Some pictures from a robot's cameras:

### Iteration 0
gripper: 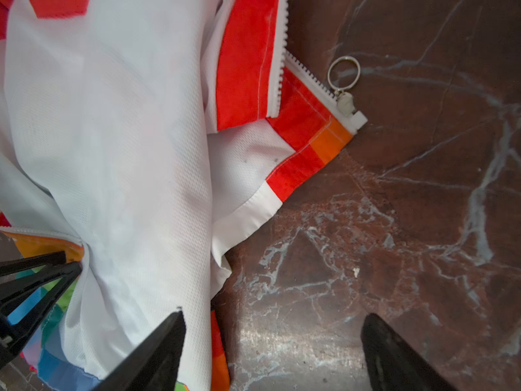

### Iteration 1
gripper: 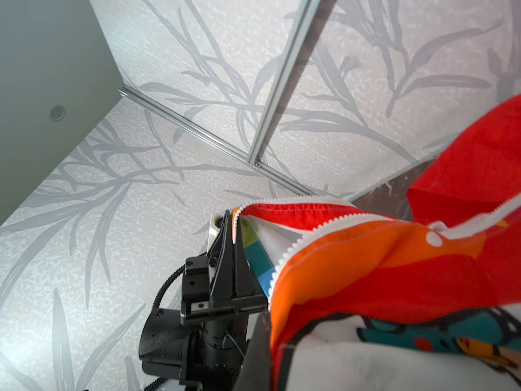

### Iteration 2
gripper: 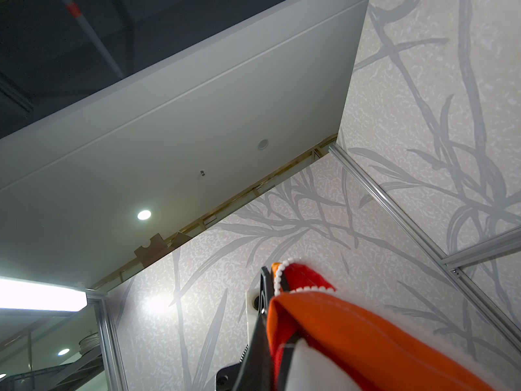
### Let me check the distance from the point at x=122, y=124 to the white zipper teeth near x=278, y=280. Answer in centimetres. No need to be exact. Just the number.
177

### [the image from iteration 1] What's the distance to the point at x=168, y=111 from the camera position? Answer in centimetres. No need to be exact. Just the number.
88

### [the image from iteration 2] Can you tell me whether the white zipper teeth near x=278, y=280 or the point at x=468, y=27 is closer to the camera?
white zipper teeth near x=278, y=280

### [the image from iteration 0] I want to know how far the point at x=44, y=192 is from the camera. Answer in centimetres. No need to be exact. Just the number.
22

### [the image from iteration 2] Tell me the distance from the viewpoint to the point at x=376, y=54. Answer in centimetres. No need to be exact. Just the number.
56

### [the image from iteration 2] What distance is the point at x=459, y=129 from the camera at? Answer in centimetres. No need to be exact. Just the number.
47

